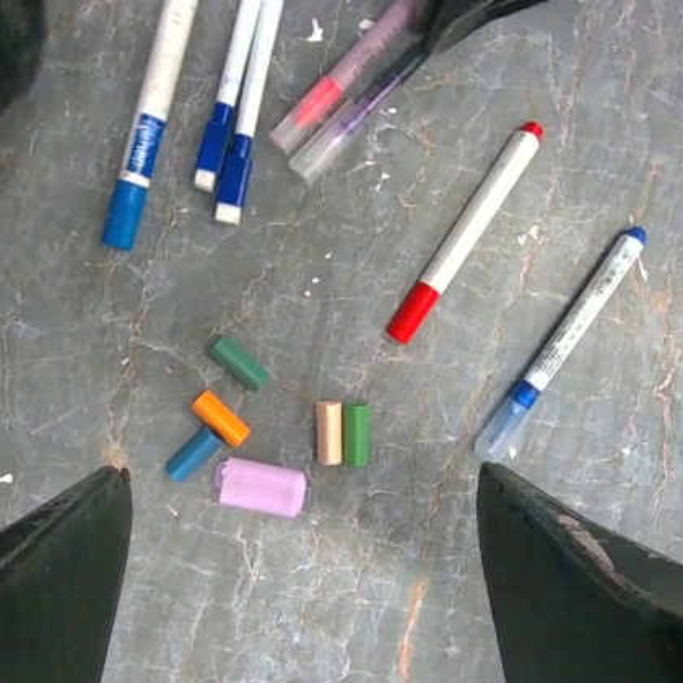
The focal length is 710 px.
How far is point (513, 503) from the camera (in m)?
0.120
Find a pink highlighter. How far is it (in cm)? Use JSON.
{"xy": [326, 93], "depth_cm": 32.9}
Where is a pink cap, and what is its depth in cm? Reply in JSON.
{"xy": [257, 487], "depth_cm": 33.9}
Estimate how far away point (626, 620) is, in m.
0.077
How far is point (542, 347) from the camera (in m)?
0.353
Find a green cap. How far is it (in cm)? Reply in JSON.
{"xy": [230, 353], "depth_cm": 34.2}
